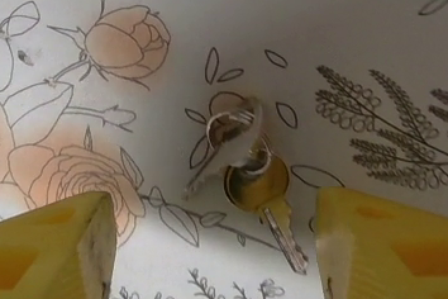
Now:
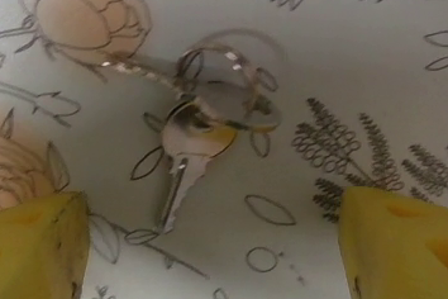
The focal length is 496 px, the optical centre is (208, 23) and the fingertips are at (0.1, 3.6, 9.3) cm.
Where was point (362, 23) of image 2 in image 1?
out of view
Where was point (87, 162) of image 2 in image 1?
[153, 159]
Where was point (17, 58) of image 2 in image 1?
[82, 85]
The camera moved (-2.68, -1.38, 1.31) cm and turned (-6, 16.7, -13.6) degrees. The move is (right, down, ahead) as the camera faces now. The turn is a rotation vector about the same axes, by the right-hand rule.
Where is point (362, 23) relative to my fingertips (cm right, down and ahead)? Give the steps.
Match in image 1: out of view, so can't triangulate
Depth ≈ 8.6 cm
Right of the camera = (x − centre x) × depth ÷ focal length = (362 − 208) × 8.6 ÷ 496 = 2.7 cm
Down from the camera = (y − centre y) × depth ÷ focal length = (23 − 23) × 8.6 ÷ 496 = 0.0 cm
Offset = (right, down, depth) − fingertips = (2.7, 0.0, 8.6) − (0.1, 3.6, 9.3) = (2.6, -3.6, -0.7) cm
Would the fingertips close on that exact spot? no
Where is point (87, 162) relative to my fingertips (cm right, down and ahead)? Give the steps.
Match in image 1: (153, 159)
Lens distortion: small
With the camera's turn undone = (153, 159) rotated by (6, -16.7, 13.6) degrees = (-26, 78)
Disparity in x = -26 − 87 = -113 px
Pixels from centre = -26 − 208 = -234 px
Depth = (focal length × move right − pixels from centre × move ahead) ÷ disparity = (496 × (-2.68) − (-234) × 1.31) ÷ (-113) = (-1329.28 − (-306.54)) ÷ (-113) = -1022.74 ÷ (-113) = 9.1 cm
Right of the camera = (x − centre x) × depth ÷ focal length = (87 − 208) × 9.1 ÷ 496 = -2.2 cm
Down from the camera = (y − centre y) × depth ÷ focal length = (162 − 23) × 9.1 ÷ 496 = 2.6 cm
Offset = (right, down, depth) − fingertips = (-2.2, 2.6, 9.1) − (0.1, 3.6, 9.3) = (-2.3, -1.0, -0.2) cm
Would the fingertips close on that exact spot? maybe
